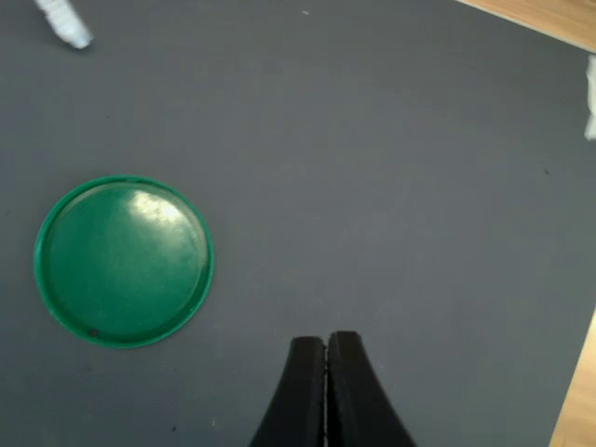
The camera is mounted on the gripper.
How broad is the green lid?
Somewhere near 8.4 cm.
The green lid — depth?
The green lid sits about 28.5 cm away.
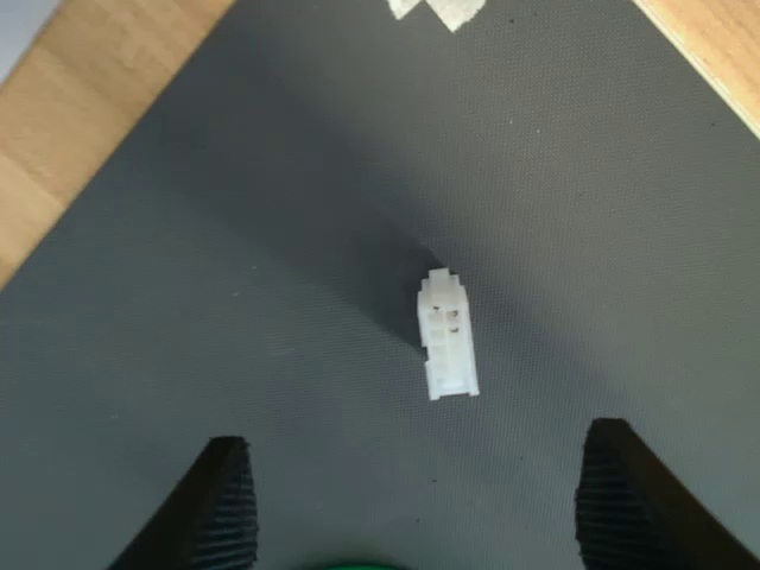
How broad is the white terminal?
Somewhere near 1.2 cm.
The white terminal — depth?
The white terminal sits about 17.7 cm away.
